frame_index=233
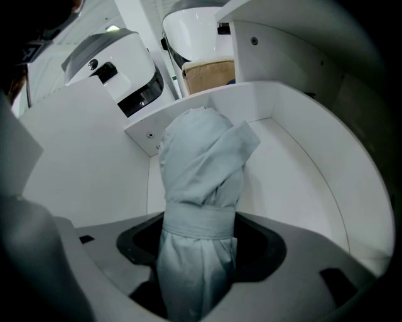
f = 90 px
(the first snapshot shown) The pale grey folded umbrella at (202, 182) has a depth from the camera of 0.079 m.
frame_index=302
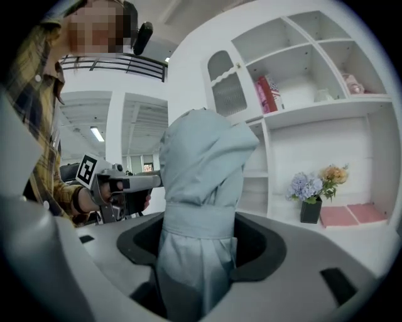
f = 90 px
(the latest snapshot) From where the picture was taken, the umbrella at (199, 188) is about 0.076 m away.
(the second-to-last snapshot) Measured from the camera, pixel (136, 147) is 0.159 m away.
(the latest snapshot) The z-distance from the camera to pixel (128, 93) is 1.106 m.
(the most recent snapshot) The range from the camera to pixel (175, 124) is 0.103 m.
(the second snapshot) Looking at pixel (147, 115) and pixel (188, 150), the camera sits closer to pixel (188, 150).
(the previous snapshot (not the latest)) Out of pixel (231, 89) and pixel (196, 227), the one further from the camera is pixel (231, 89).
